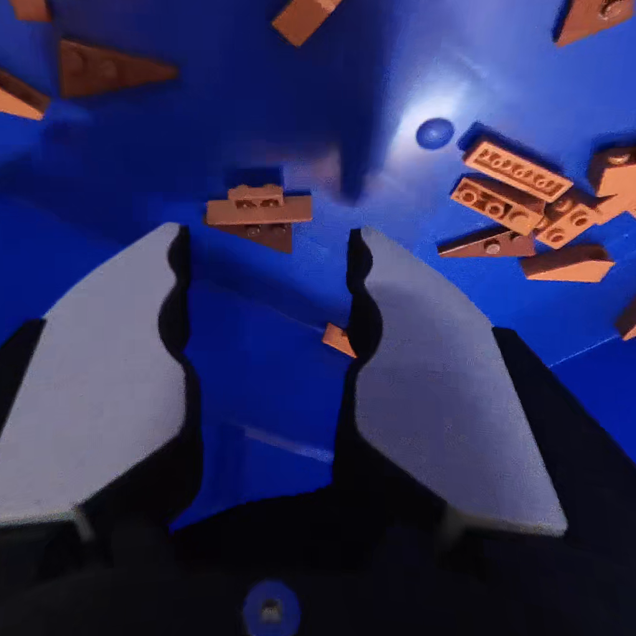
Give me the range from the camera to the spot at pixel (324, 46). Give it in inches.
Roughly 4.4 inches from the viewpoint.
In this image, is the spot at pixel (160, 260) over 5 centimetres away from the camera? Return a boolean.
true
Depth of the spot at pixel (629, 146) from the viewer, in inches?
Estimated at 5.5 inches.
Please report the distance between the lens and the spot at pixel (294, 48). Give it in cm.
The spot at pixel (294, 48) sits about 11.2 centimetres away.
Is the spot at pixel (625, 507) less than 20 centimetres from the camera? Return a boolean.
true
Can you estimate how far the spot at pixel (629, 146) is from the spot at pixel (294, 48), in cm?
They're about 9.5 centimetres apart.
